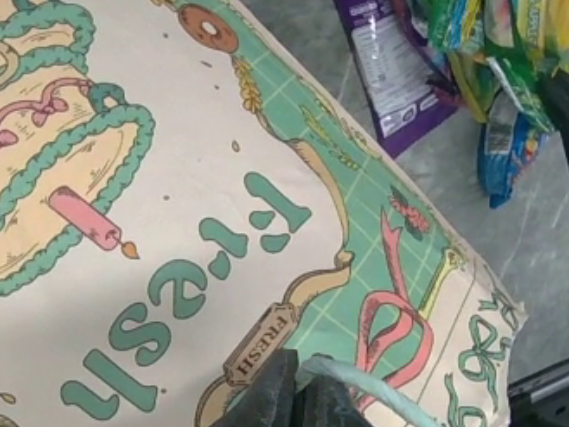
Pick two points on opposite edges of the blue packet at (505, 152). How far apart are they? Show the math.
Physical size: about 4.0 cm
Endpoints: (479, 140), (526, 163)
Size in pixels = sqrt((526 - 479)^2 + (163 - 140)^2) = 52 px
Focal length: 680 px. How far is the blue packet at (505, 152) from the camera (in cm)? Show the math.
Depth = focal length * physical size / size in pixels = 680 * 4.0 / 52 = 52.3 cm
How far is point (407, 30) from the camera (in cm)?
41.5
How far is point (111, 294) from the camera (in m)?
0.18
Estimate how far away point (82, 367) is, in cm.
17.2
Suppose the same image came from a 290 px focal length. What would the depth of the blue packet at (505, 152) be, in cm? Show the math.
Depth = focal length * physical size / size in pixels = 290 * 4.0 / 52 = 22.3 cm
